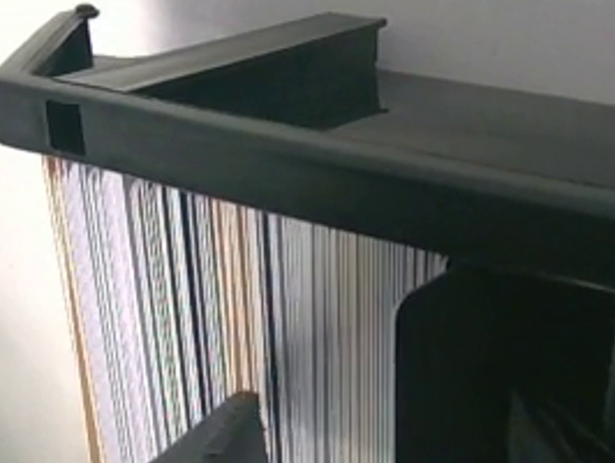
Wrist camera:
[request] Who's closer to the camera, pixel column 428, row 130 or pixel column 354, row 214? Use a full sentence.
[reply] Measured from the camera, the closer of pixel column 428, row 130 and pixel column 354, row 214 is pixel column 354, row 214.
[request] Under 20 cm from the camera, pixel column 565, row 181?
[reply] Yes.
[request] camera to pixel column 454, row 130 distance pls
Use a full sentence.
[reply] In this image, the depth of pixel column 454, row 130 is roughly 13.7 cm.
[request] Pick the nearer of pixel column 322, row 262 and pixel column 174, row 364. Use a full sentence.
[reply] Between pixel column 322, row 262 and pixel column 174, row 364, the one closer to the camera is pixel column 322, row 262.
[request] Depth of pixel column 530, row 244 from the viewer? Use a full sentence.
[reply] Along the camera's viewing axis, pixel column 530, row 244 is 8.4 cm out.
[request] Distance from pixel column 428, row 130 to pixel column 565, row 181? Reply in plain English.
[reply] Straight-line distance, pixel column 565, row 181 to pixel column 428, row 130: 5.6 cm.
